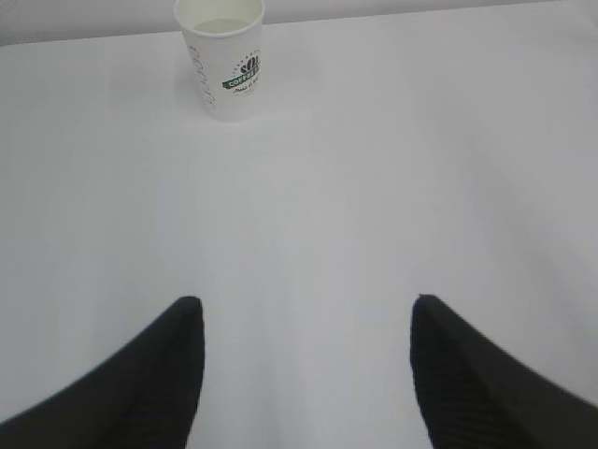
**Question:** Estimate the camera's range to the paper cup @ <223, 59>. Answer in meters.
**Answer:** 0.439 m

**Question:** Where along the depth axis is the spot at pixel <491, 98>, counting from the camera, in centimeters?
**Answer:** 54.4 cm

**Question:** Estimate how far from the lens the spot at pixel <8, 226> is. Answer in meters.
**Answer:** 0.423 m

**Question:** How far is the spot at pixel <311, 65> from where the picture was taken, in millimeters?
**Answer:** 581 mm

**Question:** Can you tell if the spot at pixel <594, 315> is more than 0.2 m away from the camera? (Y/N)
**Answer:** Y

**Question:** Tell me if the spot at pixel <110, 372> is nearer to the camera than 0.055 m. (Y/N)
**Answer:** N

